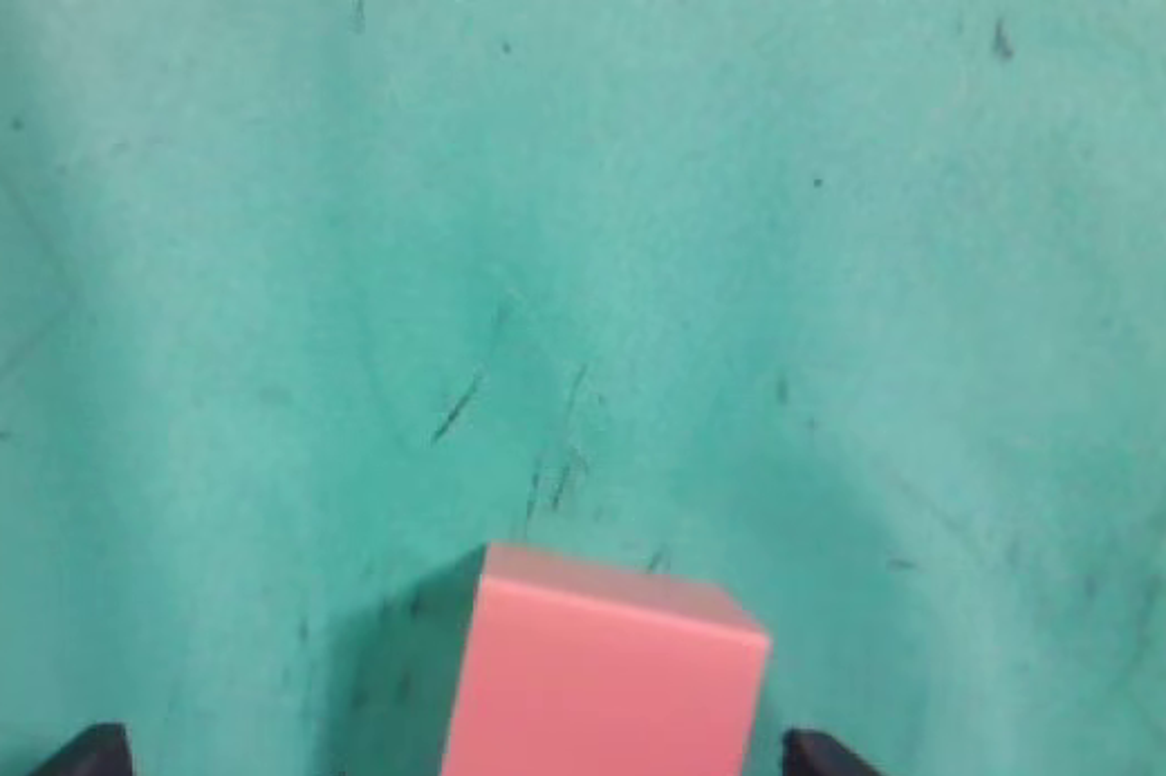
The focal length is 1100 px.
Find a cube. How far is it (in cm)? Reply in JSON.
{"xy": [602, 723], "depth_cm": 12.2}
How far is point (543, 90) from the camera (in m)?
0.15
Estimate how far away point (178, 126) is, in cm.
15.2
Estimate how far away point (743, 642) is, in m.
0.12
